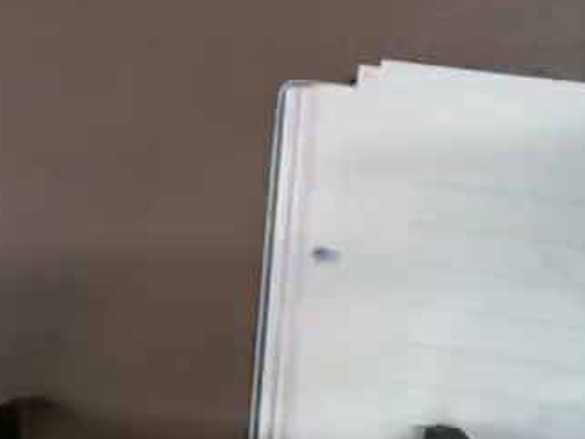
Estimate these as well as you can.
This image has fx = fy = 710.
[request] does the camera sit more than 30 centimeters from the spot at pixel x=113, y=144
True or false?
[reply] false
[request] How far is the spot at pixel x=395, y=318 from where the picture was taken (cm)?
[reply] 14.1 centimeters
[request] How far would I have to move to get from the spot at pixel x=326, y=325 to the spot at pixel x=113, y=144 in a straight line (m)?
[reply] 0.059 meters
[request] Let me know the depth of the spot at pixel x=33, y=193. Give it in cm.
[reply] 14.9 centimeters
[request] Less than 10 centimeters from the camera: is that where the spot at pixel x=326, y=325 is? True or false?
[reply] false
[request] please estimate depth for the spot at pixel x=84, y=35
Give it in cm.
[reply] 14.8 centimeters
